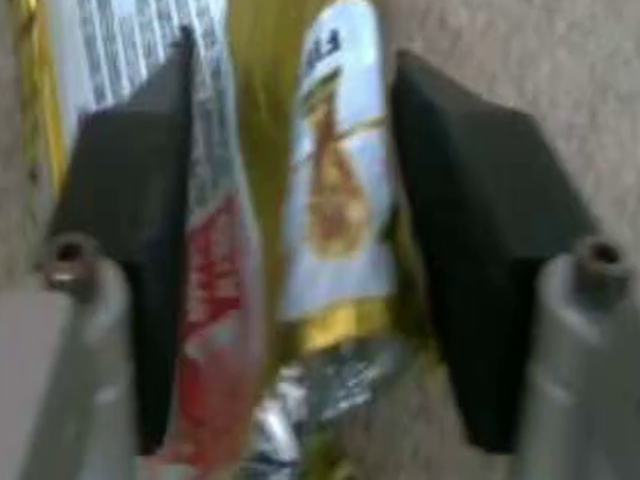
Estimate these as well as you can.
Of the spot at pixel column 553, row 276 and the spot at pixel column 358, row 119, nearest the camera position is the spot at pixel column 553, row 276.
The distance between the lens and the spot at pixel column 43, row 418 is 6.7 cm.
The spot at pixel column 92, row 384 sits 7.9 cm from the camera.
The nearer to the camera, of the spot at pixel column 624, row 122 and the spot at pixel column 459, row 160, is the spot at pixel column 459, row 160.
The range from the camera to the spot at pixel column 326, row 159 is 11.5 cm.
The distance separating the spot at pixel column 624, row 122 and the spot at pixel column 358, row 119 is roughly 7.2 cm.
